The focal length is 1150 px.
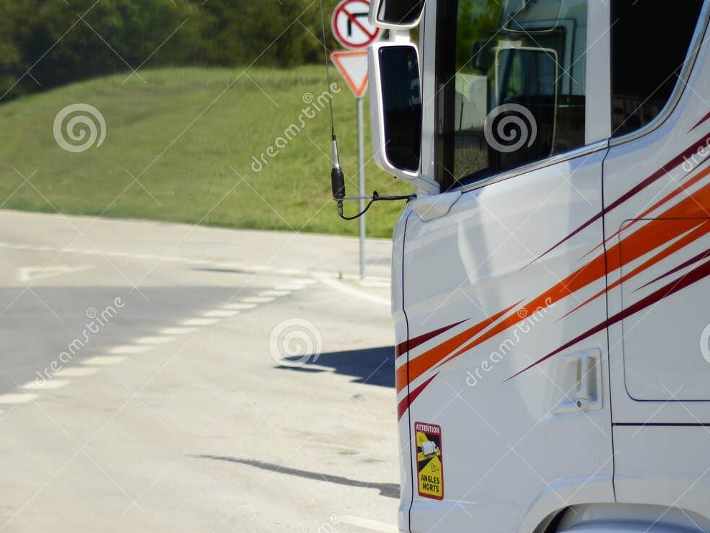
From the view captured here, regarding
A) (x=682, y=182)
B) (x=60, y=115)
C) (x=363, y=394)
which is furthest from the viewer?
(x=60, y=115)

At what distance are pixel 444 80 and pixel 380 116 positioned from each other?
251 millimetres

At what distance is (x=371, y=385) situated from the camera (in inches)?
424

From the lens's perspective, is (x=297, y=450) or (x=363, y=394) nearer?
(x=297, y=450)

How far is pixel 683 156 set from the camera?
3.25 m

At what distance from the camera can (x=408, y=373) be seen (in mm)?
3971

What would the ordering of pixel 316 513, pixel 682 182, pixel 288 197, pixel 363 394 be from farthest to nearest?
pixel 288 197 > pixel 363 394 > pixel 316 513 > pixel 682 182

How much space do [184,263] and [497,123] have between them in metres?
17.2

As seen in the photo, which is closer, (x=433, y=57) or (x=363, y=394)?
(x=433, y=57)

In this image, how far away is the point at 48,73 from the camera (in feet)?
152

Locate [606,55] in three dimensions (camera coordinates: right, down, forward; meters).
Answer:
(0.77, -0.64, 3.46)

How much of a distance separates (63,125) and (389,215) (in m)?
21.0

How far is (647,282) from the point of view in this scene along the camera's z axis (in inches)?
129

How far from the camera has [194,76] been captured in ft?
156

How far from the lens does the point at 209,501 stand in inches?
284

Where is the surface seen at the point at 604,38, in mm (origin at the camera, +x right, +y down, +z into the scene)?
(763, -697, 3466)

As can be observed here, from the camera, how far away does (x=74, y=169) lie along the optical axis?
3921cm

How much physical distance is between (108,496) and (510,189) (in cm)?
449

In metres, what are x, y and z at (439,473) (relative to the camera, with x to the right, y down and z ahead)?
(0.28, 0.69, 3.81)

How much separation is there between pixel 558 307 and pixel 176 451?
5464 mm

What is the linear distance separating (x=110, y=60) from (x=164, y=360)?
128 ft

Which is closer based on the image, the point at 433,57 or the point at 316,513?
the point at 433,57

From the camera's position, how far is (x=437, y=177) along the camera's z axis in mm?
3908
